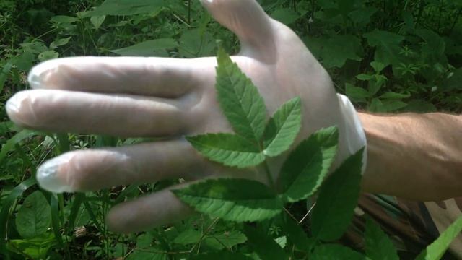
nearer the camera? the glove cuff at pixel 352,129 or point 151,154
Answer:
Point 151,154
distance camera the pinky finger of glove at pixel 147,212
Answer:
340 mm
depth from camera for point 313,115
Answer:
386 mm
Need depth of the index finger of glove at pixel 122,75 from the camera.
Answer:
343 mm
